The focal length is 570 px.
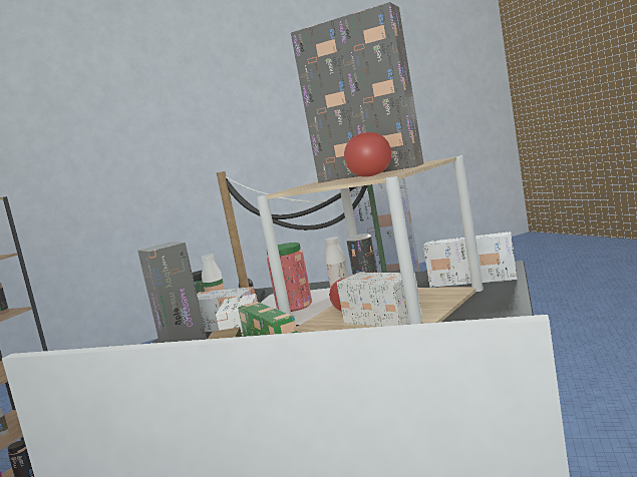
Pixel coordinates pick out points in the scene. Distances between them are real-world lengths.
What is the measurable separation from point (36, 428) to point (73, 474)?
9.2 centimetres

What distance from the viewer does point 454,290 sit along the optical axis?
1.161m

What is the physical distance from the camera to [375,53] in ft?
3.358

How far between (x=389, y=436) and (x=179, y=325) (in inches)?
21.77

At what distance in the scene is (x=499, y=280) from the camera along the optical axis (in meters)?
1.190

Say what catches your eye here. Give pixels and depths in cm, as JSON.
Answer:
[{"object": "box", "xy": [357, 88], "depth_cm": 105.0}, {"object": "jar", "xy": [293, 276], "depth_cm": 123.0}]

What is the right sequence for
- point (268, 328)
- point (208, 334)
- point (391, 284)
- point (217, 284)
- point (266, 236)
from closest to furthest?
point (268, 328) < point (391, 284) < point (266, 236) < point (208, 334) < point (217, 284)

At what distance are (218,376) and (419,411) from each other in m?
0.265

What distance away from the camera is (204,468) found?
0.791m

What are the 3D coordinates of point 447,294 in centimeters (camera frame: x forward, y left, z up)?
(114.2, -25.7, -11.1)

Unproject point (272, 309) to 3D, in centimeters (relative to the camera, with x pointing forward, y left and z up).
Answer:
(96.2, 7.8, -12.0)

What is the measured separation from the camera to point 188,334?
3.677ft

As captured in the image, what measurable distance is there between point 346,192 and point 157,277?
45.0 centimetres

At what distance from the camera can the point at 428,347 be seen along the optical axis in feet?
2.165

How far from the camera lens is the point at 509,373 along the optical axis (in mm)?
639

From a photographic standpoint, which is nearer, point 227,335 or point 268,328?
point 268,328

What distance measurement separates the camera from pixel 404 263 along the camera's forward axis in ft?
2.956

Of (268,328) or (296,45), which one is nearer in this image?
(268,328)
